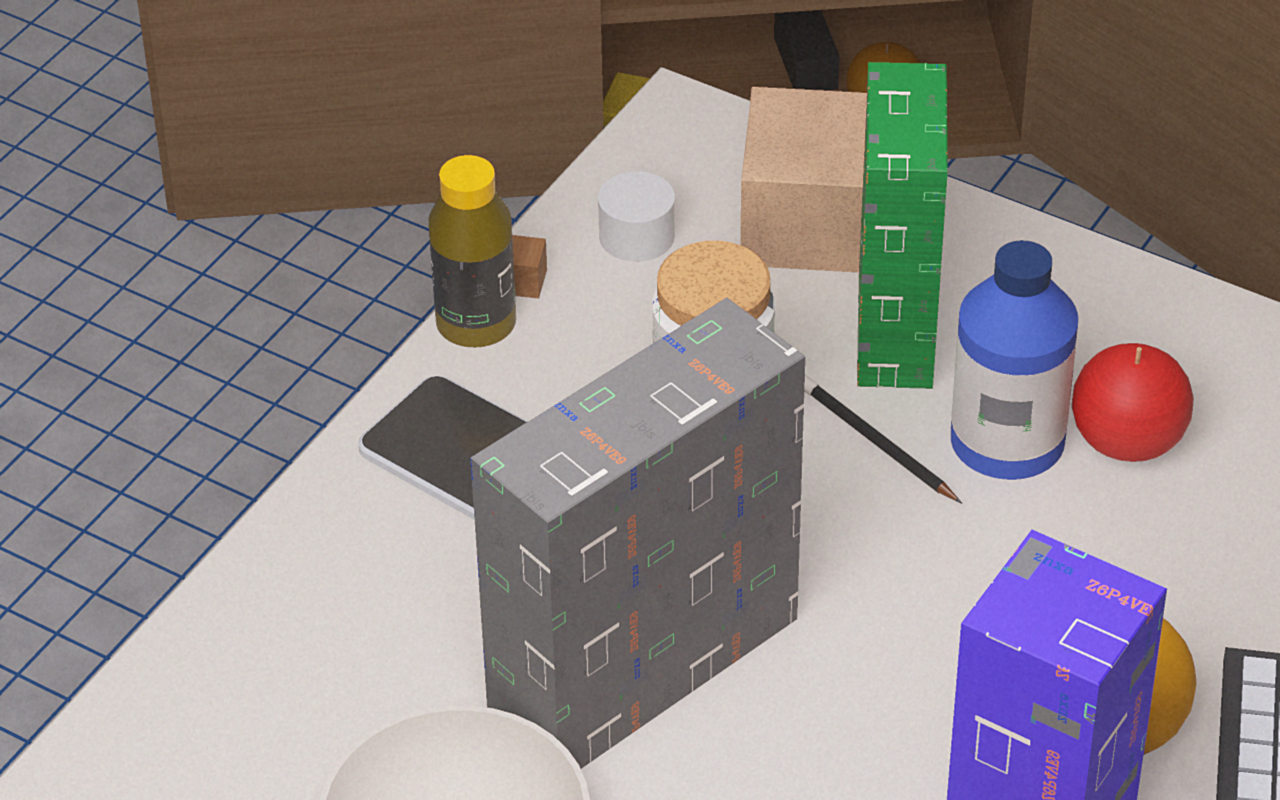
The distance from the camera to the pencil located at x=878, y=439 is 1.91 m.
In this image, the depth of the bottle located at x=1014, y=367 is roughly 1.84 m.
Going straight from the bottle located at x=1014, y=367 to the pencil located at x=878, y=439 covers 0.11 m.
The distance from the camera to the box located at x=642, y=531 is 1.68 m.
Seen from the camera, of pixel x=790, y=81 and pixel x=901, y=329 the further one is pixel x=790, y=81.
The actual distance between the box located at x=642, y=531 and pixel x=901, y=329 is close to 0.30 m.
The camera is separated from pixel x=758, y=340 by 1.70 m.
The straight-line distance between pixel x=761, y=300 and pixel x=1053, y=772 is 0.34 m.
